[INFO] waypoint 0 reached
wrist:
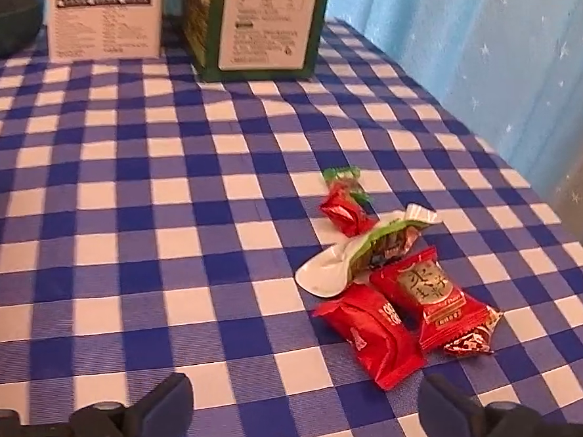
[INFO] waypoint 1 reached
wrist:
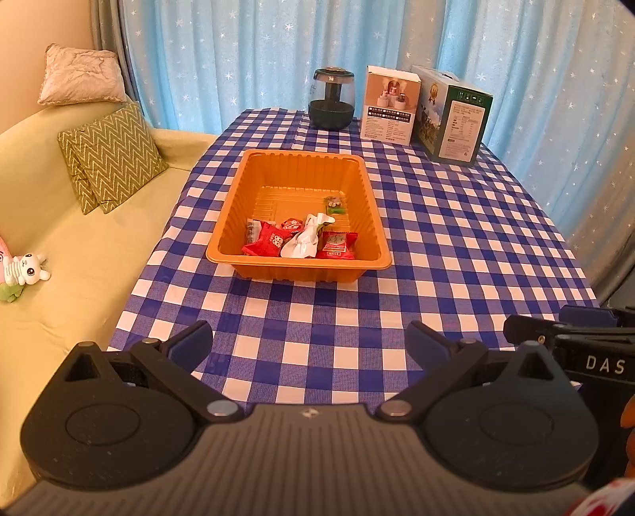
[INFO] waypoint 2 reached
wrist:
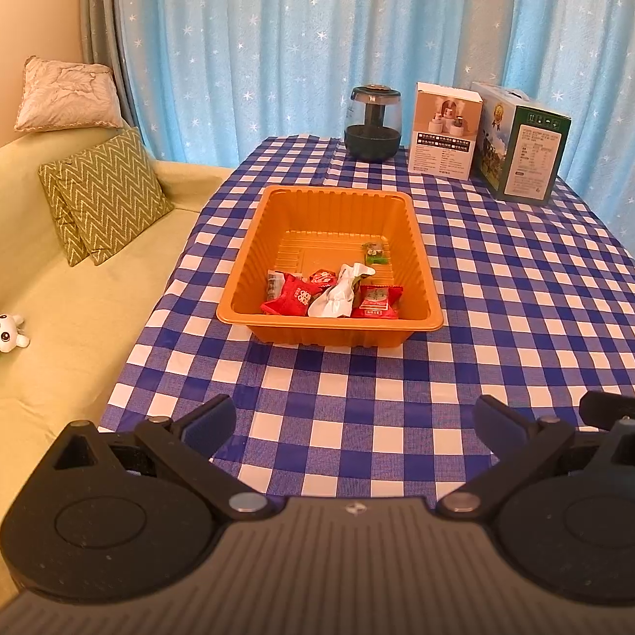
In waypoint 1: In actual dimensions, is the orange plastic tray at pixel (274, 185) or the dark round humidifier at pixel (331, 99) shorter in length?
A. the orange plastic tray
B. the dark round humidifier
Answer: B
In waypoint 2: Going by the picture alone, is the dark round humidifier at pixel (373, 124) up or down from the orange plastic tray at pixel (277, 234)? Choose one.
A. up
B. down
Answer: A
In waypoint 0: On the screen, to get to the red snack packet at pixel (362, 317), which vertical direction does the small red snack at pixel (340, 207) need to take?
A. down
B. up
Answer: A
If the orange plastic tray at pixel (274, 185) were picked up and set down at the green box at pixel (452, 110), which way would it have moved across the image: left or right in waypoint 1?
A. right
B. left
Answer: A
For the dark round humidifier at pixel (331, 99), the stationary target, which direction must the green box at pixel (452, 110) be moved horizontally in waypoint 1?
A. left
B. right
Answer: A
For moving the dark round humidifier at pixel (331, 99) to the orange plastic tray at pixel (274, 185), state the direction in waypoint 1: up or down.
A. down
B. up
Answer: A
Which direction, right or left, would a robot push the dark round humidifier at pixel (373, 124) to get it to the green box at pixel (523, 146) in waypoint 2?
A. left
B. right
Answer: B
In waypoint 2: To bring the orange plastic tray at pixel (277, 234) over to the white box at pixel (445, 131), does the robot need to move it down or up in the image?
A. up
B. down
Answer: A
